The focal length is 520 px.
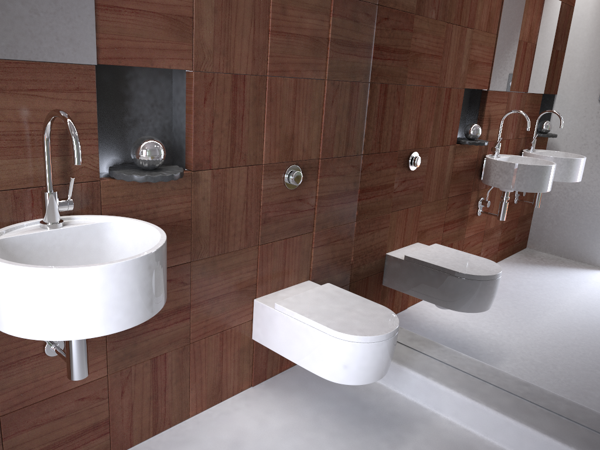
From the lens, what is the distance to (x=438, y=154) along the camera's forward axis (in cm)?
211

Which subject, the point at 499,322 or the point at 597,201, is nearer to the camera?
the point at 597,201

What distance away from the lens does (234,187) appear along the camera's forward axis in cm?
187

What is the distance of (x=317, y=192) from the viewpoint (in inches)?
86.5

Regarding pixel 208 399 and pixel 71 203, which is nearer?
pixel 71 203

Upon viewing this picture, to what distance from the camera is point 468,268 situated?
2.10 m

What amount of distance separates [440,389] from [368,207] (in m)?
0.84

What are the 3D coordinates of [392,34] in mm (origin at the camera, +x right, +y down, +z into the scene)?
(387, -793, 2167)

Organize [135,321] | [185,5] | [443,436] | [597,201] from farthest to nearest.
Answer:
[443,436] > [597,201] > [185,5] > [135,321]

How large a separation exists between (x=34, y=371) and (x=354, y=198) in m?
1.47

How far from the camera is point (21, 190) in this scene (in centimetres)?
134

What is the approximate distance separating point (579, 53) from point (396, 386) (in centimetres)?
146

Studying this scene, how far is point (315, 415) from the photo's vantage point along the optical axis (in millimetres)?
2048

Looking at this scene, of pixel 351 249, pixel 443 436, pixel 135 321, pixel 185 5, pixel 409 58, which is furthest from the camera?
pixel 351 249

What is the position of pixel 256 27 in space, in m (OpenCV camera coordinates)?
(-0.15, -0.67, 1.77)

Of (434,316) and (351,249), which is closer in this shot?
(434,316)

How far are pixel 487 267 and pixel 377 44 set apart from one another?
1.04 metres

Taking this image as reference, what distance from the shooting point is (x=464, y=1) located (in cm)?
194

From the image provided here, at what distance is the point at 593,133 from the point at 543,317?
26.8 inches

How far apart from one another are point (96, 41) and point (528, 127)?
1.44 meters

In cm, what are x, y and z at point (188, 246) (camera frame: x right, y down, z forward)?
(-38, 8, 178)

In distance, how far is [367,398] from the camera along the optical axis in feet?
7.15

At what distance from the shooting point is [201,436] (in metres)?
1.89
